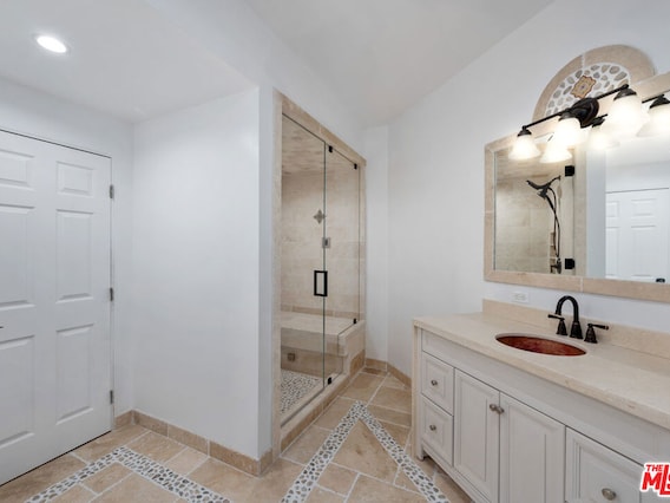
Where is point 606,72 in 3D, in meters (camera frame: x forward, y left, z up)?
(1.64, -1.40, 0.93)

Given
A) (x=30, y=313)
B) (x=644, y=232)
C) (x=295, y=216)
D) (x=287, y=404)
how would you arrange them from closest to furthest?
(x=644, y=232)
(x=30, y=313)
(x=287, y=404)
(x=295, y=216)

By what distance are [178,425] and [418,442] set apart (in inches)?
66.7

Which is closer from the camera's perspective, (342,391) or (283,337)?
(283,337)

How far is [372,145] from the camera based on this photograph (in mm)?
3566

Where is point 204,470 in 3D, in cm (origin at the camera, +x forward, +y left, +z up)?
(187, 83, -139)

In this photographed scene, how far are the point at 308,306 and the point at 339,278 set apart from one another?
460 millimetres

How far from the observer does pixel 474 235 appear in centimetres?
242

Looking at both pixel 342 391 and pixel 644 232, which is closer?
pixel 644 232

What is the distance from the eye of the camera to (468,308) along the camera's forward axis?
2.45 m

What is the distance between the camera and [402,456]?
2.04m

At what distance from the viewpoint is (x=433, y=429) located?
1.89 m

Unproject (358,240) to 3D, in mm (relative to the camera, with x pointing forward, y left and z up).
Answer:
(3507, -252, 130)

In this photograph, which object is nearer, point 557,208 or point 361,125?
point 557,208

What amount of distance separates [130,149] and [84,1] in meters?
1.37

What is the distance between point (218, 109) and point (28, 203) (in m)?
1.34

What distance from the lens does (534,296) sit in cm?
199

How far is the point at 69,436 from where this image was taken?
1.99 meters

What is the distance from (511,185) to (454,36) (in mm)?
1110

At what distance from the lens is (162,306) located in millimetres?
2207

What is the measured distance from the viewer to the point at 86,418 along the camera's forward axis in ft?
6.82

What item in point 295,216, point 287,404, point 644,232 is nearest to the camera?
point 644,232

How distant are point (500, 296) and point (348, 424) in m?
1.52
